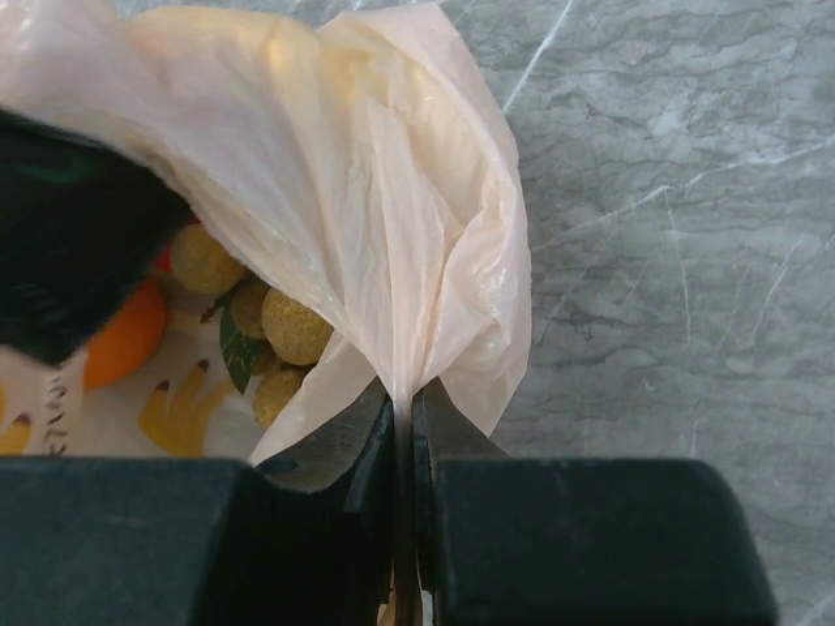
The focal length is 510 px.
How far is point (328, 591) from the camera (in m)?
0.056
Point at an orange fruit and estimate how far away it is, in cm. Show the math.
Pixel: (128, 339)
Edges: (85, 387), (163, 300)
Size in the image = √((163 - 85)² + (387 - 300)²) = 117 px
True size ≈ 5.7 cm
Depth = focal length × true size / size in the image = 510 × 5.7 / 117 = 24.8 cm
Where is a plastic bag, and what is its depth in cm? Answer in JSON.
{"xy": [343, 153], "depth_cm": 16.7}
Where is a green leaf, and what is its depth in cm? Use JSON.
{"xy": [232, 339], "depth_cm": 26.3}
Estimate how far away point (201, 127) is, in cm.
16.9
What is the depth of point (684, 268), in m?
0.218
